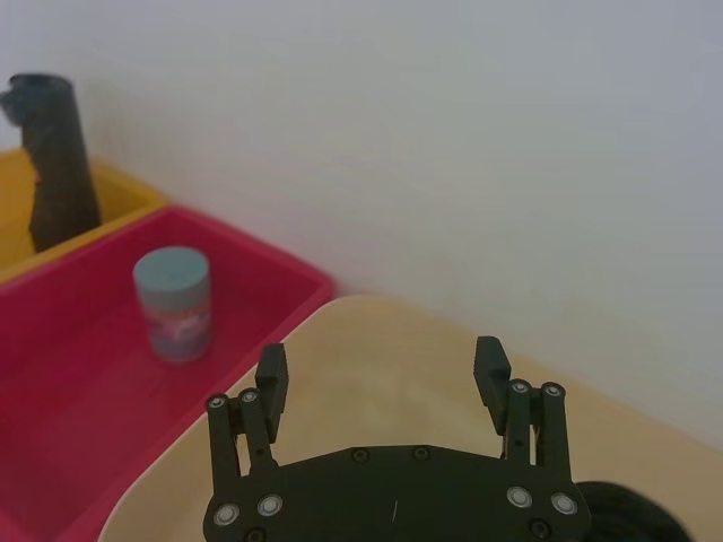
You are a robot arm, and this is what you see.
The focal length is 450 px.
Q: How far away does the jar at pixel (173,303) sit from the point where this was shot? (in m) Leave out the unit.
A: 0.299
Q: what's the real distance the red bin at pixel (68,408) to the bag at pixel (51,158)
(in m) Leave out the unit.
A: 0.191
Q: need distance point (10,232) to the jar at pixel (173,303)
(in m) Leave out the unit.
A: 0.253
